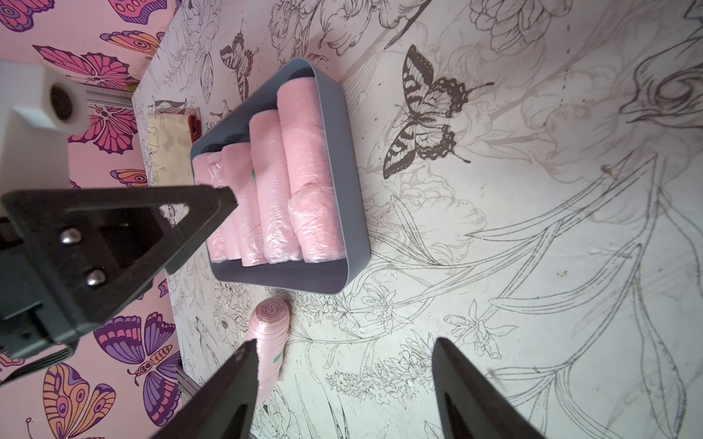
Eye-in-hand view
[INFO] TCP to the blue-grey storage box near 306,278 along tool axis: 143 millimetres
[INFO] the roll near 282,247 left-right offset: left by 63 millimetres
[INFO] the blue-grey storage box near 306,278 left/right from fingers: left by 44 millimetres
